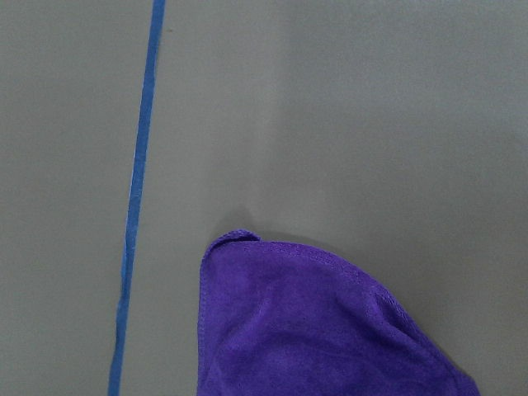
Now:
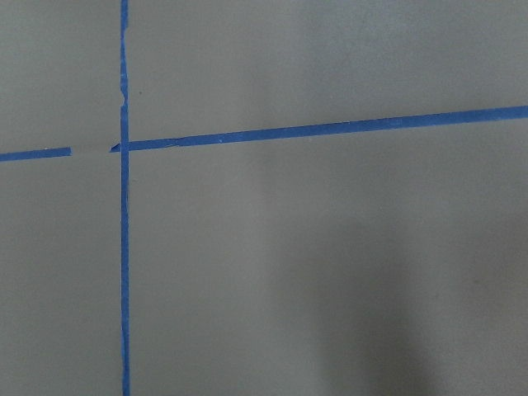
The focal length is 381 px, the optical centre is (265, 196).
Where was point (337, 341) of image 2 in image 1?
[444, 295]
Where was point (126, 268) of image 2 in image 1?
[143, 157]
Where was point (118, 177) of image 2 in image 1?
[147, 24]
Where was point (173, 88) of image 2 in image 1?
out of view
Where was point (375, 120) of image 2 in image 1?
out of view
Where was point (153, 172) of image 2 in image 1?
[202, 21]
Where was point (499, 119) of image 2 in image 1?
out of view
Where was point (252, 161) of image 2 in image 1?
[360, 21]
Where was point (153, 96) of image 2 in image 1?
out of view
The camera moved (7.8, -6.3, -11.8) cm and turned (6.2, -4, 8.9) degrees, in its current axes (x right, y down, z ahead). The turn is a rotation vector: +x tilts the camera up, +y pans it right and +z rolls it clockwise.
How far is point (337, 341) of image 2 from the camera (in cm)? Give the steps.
Same point in image 1: (444, 295)
Lens distortion: small
With the camera's turn undone = (444, 295) rotated by (-6.2, 4, -8.9) degrees = (502, 311)
Disparity in x = 502 - 337 = 165 px
Pixels from centre = 502 - 265 = 237 px
Depth = (focal length * move right - pixels from centre * move ahead) / disparity = (381 * 7.8 - 237 * (-11.8)) / 165 = (2971.8 - (-2796.6)) / 165 = 5768.4 / 165 = 35.0 cm
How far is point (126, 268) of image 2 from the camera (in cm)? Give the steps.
Same point in image 1: (143, 157)
Lens distortion: small
With the camera's turn undone = (143, 157) rotated by (-6.2, 4, -8.9) degrees = (171, 215)
Disparity in y = 215 - 268 = -53 px
Pixels from centre = 215 - 196 = 19 px
Depth = (focal length * move down - pixels from centre * move ahead) / disparity = (381 * (-6.3) - 19 * (-11.8)) / (-53) = (-2400.3 - (-224.2)) / (-53) = -2176.1 / (-53) = 41.1 cm
